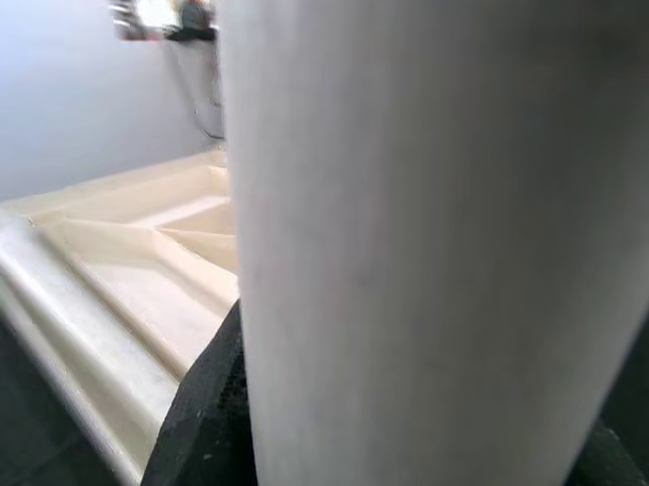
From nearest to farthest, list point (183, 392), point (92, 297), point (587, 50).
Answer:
point (587, 50), point (183, 392), point (92, 297)

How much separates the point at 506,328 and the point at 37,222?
416mm

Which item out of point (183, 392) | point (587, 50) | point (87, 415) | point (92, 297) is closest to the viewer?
point (587, 50)

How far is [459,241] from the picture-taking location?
0.133ft

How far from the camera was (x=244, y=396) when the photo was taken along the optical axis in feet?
0.204

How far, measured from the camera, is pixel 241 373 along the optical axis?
0.208ft

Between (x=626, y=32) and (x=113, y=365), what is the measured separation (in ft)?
0.831

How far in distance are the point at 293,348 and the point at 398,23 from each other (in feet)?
0.121

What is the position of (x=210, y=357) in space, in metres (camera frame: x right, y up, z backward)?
(-0.019, -0.020, -0.069)

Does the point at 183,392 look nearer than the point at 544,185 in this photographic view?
No

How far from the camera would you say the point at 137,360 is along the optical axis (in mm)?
230

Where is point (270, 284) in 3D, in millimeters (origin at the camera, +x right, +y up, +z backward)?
(-7, -6, -50)

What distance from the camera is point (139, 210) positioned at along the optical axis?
0.413 m

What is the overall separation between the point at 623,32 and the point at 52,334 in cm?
29.0

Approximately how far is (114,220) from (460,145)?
1.370 feet

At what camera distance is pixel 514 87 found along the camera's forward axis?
0.035 m

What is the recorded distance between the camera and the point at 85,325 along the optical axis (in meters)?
0.249

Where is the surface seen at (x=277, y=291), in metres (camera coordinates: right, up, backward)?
(-0.006, -0.006, -0.049)

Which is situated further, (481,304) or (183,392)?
(183,392)

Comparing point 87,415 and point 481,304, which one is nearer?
point 481,304

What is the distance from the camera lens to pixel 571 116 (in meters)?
0.036

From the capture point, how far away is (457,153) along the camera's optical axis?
0.037m

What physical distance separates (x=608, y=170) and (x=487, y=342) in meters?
0.021
